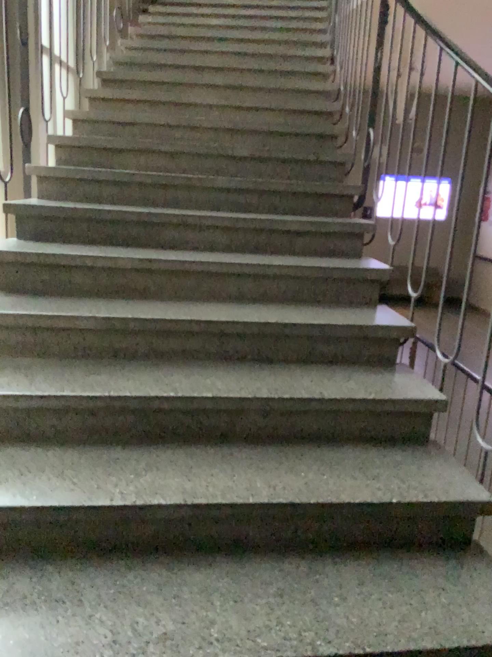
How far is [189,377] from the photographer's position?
171 centimetres

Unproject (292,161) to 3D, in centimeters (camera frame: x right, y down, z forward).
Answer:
(25, -85, 287)

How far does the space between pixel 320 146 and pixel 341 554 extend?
2268 mm

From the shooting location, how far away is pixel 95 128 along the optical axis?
308cm

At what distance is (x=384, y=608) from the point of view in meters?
1.22

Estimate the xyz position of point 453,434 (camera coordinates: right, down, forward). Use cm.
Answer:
(115, 62, 296)

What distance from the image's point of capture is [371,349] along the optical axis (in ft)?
6.39

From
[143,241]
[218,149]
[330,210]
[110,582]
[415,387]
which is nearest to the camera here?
[110,582]

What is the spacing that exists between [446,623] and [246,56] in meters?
3.89

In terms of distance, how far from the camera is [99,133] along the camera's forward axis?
3033 mm

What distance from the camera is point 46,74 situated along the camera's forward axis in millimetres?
2756

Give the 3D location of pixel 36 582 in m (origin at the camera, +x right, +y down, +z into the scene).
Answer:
(-0.48, 0.60, 1.24)

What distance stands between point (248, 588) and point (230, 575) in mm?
57

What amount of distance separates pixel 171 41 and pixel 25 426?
3612 mm

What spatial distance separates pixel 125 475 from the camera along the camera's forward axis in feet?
4.66

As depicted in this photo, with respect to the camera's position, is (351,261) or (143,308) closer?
(143,308)

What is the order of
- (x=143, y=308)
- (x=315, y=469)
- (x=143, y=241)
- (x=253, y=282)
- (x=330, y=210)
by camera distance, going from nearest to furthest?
(x=315, y=469) < (x=143, y=308) < (x=253, y=282) < (x=143, y=241) < (x=330, y=210)

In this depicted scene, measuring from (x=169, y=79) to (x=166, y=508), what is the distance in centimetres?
314

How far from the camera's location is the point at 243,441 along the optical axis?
1652mm

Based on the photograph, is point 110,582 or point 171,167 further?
point 171,167

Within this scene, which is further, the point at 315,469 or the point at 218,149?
the point at 218,149

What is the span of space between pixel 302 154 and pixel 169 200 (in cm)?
84

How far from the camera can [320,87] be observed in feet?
12.0
